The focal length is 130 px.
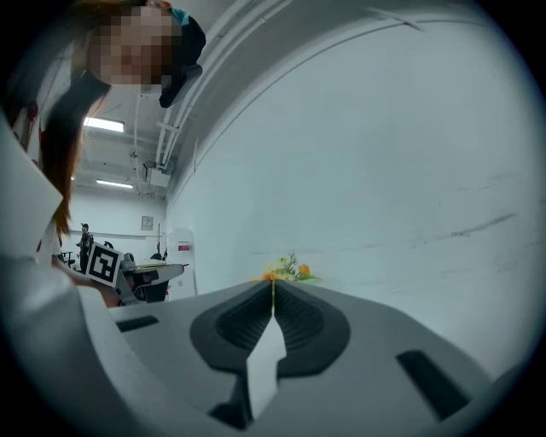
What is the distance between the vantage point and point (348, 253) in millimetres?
336

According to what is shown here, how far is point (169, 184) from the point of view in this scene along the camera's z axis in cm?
307.2

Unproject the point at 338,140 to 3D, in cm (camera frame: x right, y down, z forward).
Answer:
(22.2, -25.8, 37.9)

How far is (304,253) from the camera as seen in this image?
429mm

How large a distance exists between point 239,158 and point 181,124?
1.389 m

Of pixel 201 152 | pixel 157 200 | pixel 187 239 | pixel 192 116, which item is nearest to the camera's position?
pixel 187 239

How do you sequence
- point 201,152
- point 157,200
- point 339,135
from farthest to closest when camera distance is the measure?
point 157,200 → point 201,152 → point 339,135

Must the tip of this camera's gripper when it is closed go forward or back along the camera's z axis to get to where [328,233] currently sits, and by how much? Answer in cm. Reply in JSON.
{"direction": "forward", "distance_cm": 27.6}

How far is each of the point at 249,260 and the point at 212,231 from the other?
0.466 metres

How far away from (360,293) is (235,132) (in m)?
1.163

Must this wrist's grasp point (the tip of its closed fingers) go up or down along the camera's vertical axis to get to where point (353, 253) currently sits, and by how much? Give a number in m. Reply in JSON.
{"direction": "down", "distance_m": 0.058}

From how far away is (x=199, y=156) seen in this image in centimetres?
140.9

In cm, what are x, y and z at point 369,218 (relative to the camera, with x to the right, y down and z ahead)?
(26.6, 0.8, 30.8)

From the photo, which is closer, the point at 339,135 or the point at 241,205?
the point at 339,135

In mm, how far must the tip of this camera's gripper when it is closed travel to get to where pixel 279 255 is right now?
409

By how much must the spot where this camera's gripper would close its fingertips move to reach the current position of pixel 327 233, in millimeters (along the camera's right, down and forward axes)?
(176, 4, 280)

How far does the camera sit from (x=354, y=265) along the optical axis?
32.0 cm

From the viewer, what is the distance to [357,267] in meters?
0.313

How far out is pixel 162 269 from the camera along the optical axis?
197 mm

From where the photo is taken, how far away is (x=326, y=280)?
369 mm

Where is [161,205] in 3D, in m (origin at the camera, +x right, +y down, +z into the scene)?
(-3.934, -0.351, 3.668)

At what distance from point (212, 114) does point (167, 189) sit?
3.230m

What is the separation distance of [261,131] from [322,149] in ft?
1.379

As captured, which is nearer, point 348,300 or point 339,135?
point 348,300

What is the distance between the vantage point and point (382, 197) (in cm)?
28.7

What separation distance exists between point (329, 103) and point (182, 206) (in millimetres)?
2170

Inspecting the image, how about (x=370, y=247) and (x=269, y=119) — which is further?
(x=269, y=119)
